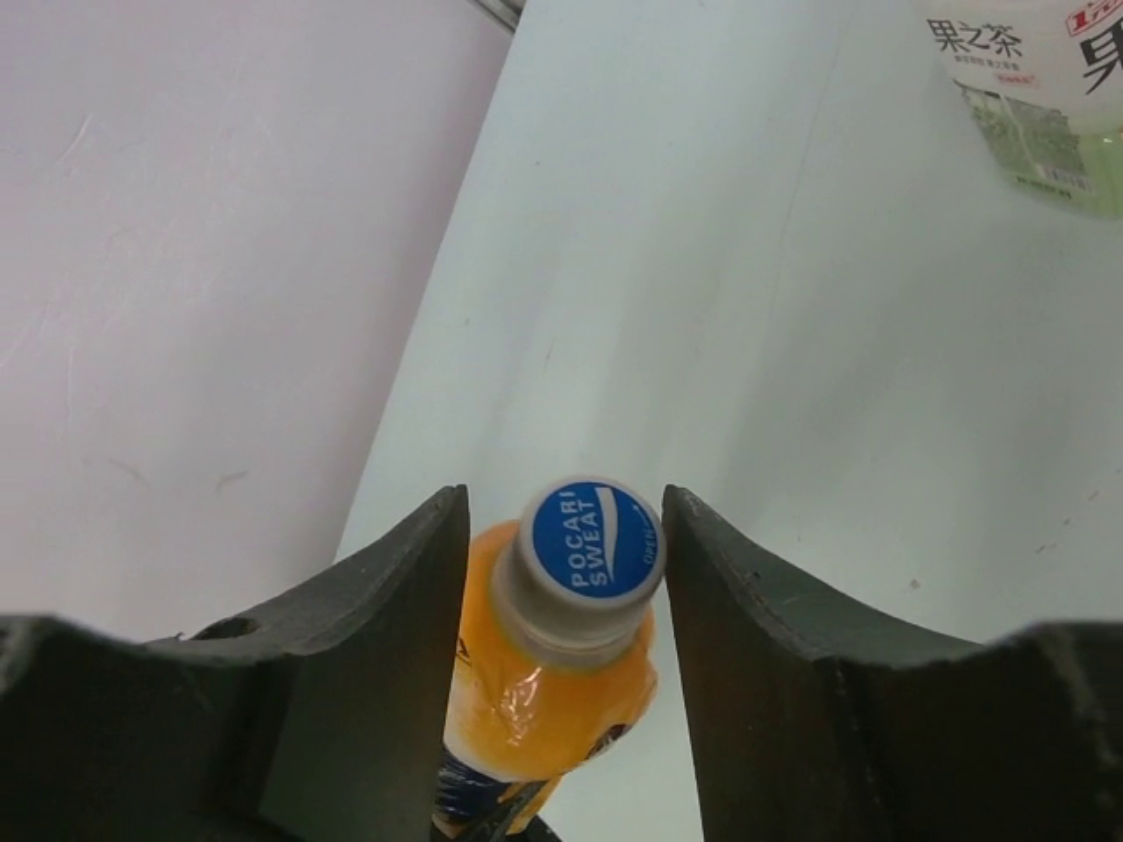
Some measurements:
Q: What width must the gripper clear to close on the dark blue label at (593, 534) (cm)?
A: 2.5
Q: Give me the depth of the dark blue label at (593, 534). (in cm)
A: 13.7
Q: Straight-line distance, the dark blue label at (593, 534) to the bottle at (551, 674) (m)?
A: 0.034
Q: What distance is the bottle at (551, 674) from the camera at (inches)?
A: 5.8
